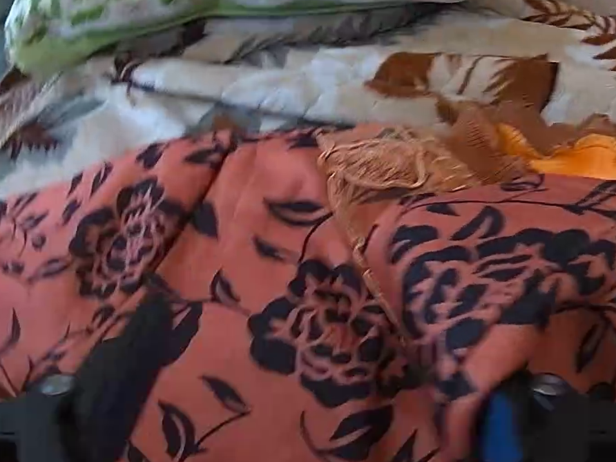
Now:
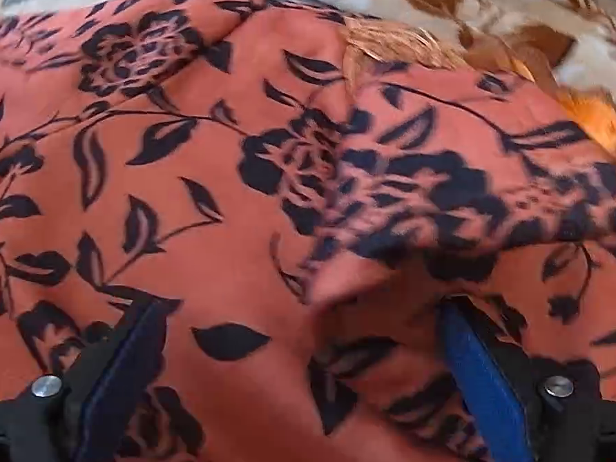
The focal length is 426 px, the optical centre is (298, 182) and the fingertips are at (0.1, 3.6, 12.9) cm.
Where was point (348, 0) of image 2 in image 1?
[315, 108]
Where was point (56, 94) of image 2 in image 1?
[61, 306]
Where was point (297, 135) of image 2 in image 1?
[299, 300]
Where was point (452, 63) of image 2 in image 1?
[445, 169]
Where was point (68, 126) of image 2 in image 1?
[82, 339]
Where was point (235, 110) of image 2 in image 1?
[234, 282]
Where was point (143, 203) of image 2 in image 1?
[174, 407]
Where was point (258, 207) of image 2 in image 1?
[279, 390]
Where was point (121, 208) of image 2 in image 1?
[156, 415]
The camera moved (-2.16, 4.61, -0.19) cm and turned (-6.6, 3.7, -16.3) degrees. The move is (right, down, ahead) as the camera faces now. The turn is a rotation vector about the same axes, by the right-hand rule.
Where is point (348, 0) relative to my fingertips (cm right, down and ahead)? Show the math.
In image 1: (315, 108)
Lens distortion: too large to triangulate
Depth ~ 26.2 cm
Right of the camera ~ 3.3 cm
Down from the camera ~ -12.1 cm
Offset = (right, down, depth) - fingertips = (3.3, -12.1, 26.2) - (0.1, 3.6, 12.9) = (3.2, -15.7, 13.3) cm
Would the fingertips close on that exact spot? no
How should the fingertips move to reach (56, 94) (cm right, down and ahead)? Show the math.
In image 1: (61, 306)
Lens distortion: too large to triangulate
Depth ~ 18.0 cm
Right of the camera ~ -11.8 cm
Down from the camera ~ -4.3 cm
Offset = (right, down, depth) - fingertips = (-11.8, -4.3, 18.0) - (0.1, 3.6, 12.9) = (-11.9, -7.9, 5.1) cm
Would the fingertips close on that exact spot? no
